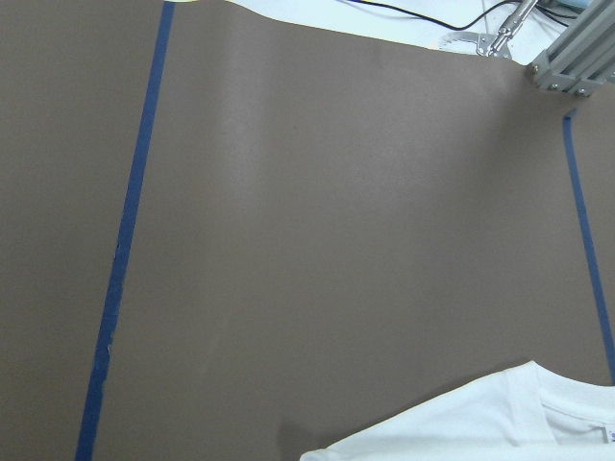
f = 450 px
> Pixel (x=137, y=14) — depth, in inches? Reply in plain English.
15.4 inches or so.
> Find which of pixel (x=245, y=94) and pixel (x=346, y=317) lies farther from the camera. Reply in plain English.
Pixel (x=245, y=94) is more distant.
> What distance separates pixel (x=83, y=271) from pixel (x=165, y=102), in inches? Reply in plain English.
Best guess: 6.0 inches.
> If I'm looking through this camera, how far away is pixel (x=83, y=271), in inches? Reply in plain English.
12.1 inches from the camera.
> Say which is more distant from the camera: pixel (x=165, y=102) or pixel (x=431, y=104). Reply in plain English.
Pixel (x=431, y=104) is more distant.
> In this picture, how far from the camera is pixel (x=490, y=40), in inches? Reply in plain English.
It's roughly 23.4 inches from the lens.
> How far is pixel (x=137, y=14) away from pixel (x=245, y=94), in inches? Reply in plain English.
About 4.7 inches, straight-line.
